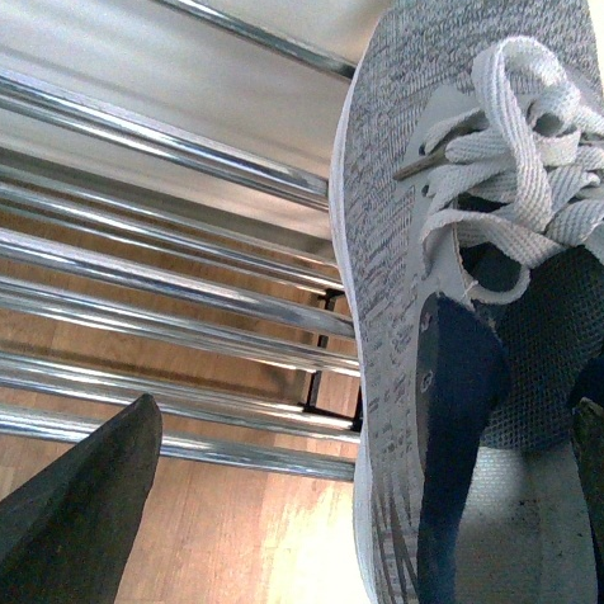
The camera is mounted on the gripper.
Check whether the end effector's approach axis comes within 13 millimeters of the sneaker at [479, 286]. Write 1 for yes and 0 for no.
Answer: 0
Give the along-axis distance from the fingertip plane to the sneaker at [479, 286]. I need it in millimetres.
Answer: 22
